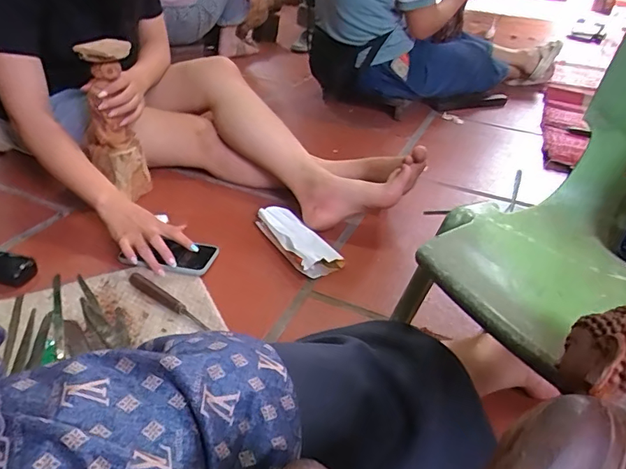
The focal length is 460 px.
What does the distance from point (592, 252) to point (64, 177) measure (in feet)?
2.533

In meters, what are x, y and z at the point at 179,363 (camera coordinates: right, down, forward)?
(-0.096, 0.093, 0.334)

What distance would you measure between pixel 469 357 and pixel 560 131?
1.063m

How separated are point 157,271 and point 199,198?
0.286m

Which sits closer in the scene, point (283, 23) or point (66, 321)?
point (66, 321)

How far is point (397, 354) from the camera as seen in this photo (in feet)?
1.631

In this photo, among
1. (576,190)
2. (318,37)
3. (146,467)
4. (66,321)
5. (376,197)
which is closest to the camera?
(146,467)

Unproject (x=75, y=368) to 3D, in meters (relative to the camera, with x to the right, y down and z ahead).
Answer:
(-0.167, 0.094, 0.326)

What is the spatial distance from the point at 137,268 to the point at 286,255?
25.0 cm

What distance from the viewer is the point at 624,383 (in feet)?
0.888

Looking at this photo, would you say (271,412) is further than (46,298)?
No

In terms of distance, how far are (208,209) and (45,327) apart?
16.13 inches

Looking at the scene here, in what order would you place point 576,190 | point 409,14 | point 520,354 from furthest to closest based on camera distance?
point 409,14 > point 576,190 > point 520,354

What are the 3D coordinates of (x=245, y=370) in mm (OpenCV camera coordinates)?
(-52, 105, 357)

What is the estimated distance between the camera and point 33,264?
751 millimetres

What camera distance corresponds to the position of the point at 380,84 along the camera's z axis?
52.88 inches

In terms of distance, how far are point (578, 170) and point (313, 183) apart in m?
0.502

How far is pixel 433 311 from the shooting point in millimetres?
738

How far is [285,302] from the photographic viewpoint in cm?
76.2

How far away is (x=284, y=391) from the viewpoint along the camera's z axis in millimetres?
372

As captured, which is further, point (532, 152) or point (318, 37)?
point (318, 37)

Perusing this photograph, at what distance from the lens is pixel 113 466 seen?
290mm

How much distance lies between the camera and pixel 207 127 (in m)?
1.001
